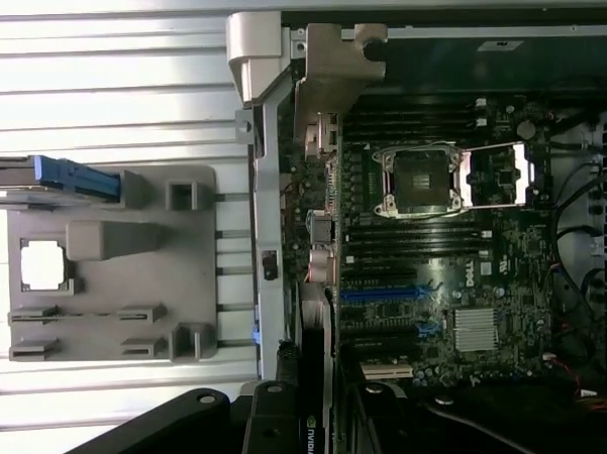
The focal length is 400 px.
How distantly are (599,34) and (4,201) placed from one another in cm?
50.1

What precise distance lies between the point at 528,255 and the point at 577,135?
0.151 metres

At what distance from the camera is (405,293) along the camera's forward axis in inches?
16.42

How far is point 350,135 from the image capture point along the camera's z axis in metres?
0.417

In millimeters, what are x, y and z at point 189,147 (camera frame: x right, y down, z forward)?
(-124, -86, 431)

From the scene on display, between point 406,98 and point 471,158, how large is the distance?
92mm

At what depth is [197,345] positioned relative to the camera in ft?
1.273

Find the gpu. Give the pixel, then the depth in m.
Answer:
[316, 384], 0.136 m

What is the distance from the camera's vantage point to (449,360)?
0.423 metres

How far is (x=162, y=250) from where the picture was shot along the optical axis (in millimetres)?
424

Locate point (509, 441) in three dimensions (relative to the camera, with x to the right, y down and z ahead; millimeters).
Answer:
(42, 44, 80)

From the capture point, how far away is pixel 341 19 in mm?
266

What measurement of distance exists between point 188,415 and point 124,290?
373 mm

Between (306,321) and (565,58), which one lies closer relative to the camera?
(306,321)

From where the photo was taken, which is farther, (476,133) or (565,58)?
(476,133)

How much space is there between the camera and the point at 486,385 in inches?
16.19

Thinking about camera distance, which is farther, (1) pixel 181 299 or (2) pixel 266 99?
(1) pixel 181 299

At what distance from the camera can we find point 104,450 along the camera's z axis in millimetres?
75

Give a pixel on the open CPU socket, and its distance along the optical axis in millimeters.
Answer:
(421, 181), 419 millimeters
